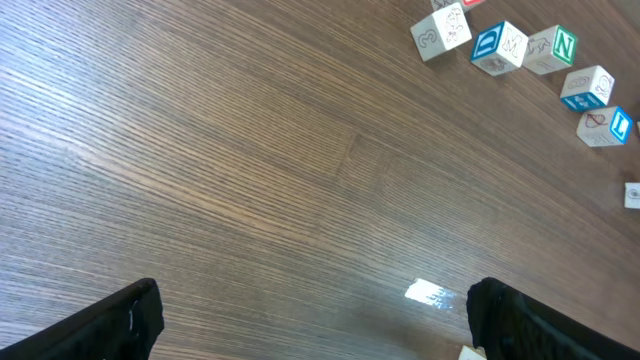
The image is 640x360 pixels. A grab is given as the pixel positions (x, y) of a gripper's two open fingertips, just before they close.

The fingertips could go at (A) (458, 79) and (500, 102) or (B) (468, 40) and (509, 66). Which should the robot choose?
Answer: B

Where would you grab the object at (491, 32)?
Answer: [[483, 95], [498, 15]]

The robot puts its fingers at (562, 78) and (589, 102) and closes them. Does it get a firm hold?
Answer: Yes

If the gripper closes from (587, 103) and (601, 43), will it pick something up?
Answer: No

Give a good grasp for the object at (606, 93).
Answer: [[566, 123], [586, 59]]

